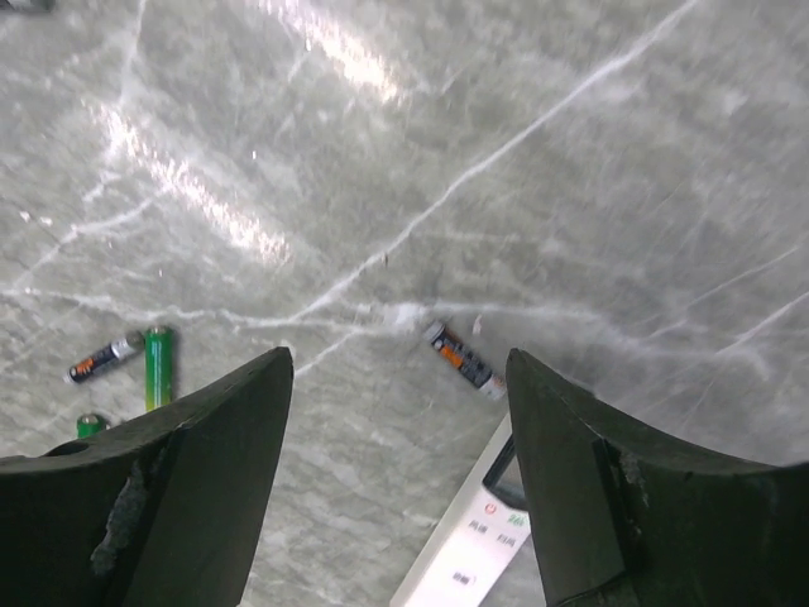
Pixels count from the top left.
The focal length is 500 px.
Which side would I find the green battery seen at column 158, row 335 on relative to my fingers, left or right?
left

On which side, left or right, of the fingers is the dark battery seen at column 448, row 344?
right

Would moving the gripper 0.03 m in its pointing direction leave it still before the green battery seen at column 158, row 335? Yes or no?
Yes.

